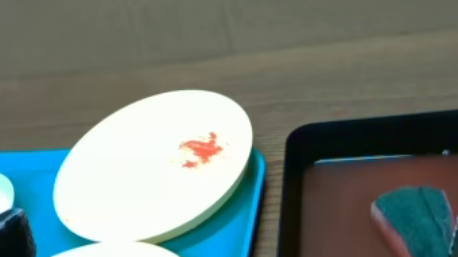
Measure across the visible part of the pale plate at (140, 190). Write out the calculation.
Physical size ≈ 18.3 cm
Edges: (59, 217), (248, 122)
Size in the image = √((248 - 59)² + (217 - 122)²) = 212 px
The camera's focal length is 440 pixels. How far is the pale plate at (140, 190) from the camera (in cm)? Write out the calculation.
Depth = focal length · physical size / size in the image = 440 · 18.3 / 212 = 38.0 cm
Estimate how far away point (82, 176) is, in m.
0.413
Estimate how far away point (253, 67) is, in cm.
59.9
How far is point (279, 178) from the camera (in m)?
0.385
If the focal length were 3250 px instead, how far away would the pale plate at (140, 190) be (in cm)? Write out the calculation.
Depth = focal length · physical size / size in the image = 3250 · 18.3 / 212 = 280.5 cm
